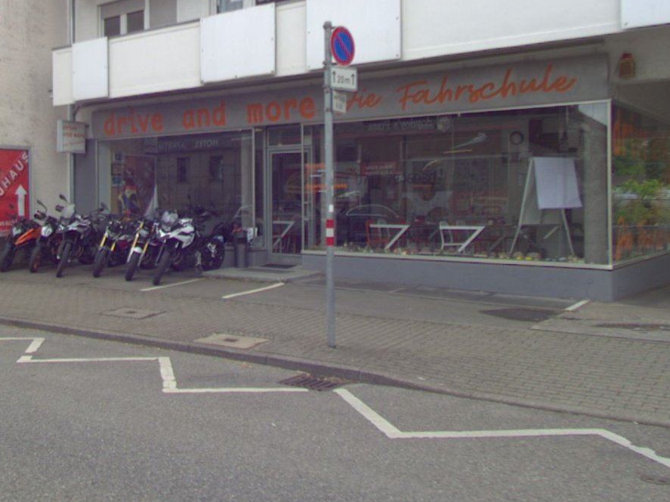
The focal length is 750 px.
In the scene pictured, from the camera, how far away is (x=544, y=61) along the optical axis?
11327 mm

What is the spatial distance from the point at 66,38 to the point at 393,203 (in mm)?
8616

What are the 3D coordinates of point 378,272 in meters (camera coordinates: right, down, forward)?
(0.65, 0.32, 12.89)

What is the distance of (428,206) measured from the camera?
1842 cm

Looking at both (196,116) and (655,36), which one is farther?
(196,116)

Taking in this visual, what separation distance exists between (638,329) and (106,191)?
11068 mm

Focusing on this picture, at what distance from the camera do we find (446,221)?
16.1 m

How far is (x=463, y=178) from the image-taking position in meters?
18.0

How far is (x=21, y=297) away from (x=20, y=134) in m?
5.34

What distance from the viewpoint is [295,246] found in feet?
54.6

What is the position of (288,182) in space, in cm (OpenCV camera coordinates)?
(-143, -202, 2295)

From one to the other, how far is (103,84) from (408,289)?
6.90 m

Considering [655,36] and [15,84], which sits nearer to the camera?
[655,36]

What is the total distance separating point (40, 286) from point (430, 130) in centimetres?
795

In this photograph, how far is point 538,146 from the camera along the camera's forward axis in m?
17.0

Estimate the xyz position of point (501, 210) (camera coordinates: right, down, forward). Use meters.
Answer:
(3.51, -0.89, 17.64)

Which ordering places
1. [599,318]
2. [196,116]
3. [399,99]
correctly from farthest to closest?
[196,116]
[399,99]
[599,318]

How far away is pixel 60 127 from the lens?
15.4 meters

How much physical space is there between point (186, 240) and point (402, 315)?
4.25m

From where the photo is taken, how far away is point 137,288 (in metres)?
12.1

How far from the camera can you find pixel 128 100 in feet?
49.0

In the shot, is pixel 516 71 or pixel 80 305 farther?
pixel 516 71

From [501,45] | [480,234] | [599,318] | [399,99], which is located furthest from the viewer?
[480,234]
